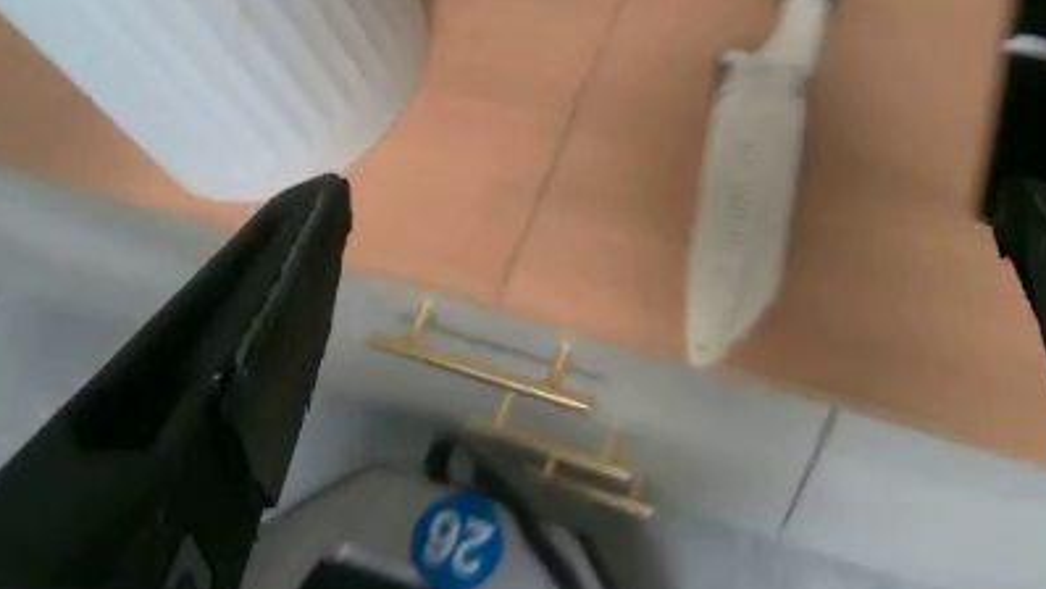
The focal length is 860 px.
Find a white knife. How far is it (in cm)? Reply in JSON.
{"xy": [755, 138], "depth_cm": 38.3}
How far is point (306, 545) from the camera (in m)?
1.145
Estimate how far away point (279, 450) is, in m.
0.097
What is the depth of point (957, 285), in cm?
35.8
